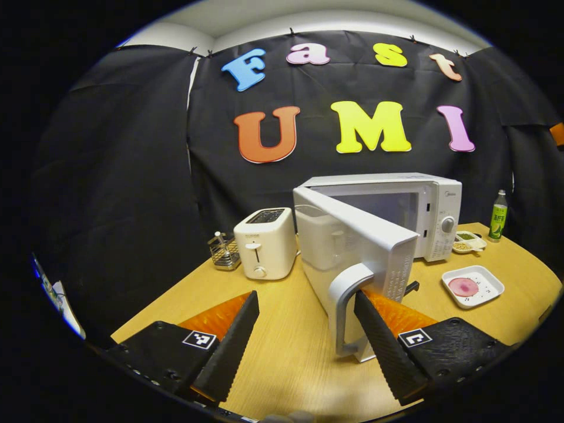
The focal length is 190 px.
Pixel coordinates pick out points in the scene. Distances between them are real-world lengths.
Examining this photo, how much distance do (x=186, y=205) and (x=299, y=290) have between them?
2.209 ft

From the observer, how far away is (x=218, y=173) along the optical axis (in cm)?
81.5

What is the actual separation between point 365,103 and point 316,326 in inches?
35.63

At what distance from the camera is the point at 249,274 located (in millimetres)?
440

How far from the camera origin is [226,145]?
0.786 metres

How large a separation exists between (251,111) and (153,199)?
605 millimetres

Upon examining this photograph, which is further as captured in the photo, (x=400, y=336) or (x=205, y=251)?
(x=205, y=251)

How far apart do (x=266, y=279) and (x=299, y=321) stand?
0.168 m

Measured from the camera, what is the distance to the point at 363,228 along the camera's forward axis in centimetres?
13.9

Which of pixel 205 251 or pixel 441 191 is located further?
pixel 205 251

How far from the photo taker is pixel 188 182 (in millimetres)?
800

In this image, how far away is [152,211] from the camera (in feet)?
2.149

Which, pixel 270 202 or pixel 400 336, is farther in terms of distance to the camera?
pixel 270 202

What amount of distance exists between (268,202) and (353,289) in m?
0.691

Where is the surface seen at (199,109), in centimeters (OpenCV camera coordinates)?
(-45.3, -59.2, 77.5)

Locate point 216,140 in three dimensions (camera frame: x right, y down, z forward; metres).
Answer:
(-0.318, -0.375, 0.789)

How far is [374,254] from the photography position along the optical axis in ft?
0.397

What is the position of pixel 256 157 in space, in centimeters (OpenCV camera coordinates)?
(-11.5, -26.0, 77.4)

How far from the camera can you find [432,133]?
563 millimetres

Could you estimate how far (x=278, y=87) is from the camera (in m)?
0.694

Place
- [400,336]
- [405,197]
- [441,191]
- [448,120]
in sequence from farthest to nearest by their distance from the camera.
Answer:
[448,120] > [405,197] > [441,191] > [400,336]

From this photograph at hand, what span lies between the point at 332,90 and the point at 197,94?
713 millimetres

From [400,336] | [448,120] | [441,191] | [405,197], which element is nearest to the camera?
[400,336]
